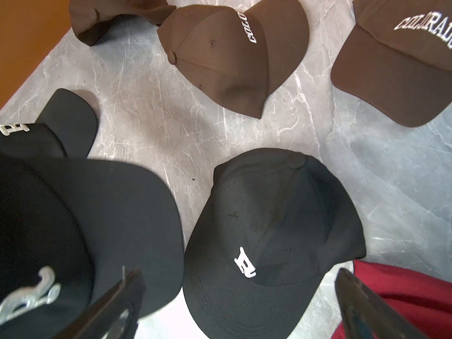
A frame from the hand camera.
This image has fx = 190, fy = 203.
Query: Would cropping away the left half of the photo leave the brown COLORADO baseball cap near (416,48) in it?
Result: yes
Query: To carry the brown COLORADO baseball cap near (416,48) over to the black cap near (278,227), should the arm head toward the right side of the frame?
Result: no
